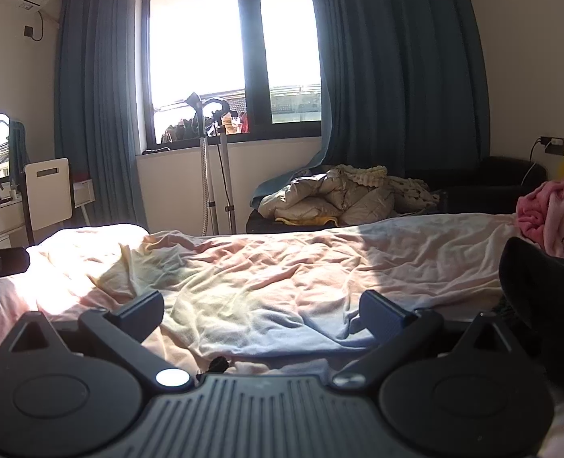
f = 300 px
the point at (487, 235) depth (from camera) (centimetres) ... 58.6
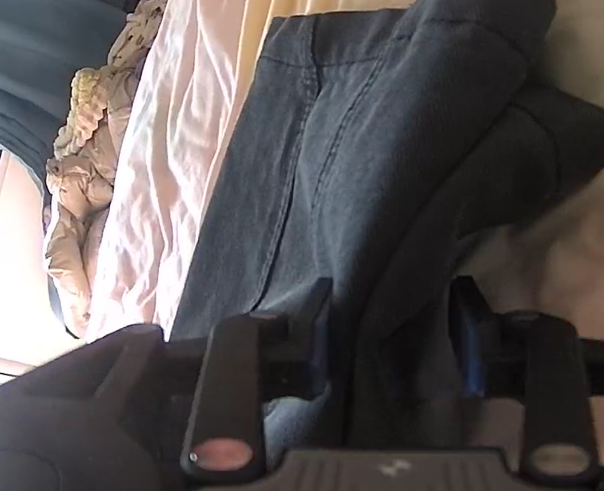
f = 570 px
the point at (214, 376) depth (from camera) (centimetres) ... 8.0
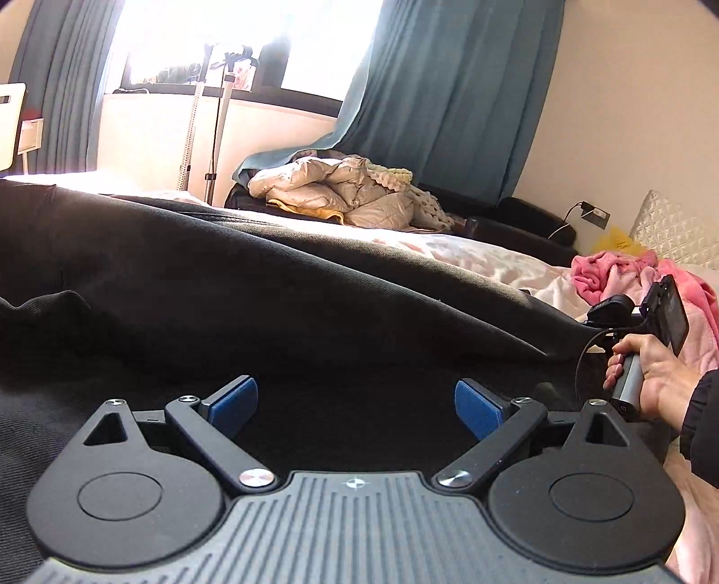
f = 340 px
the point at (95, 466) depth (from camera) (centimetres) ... 5.1
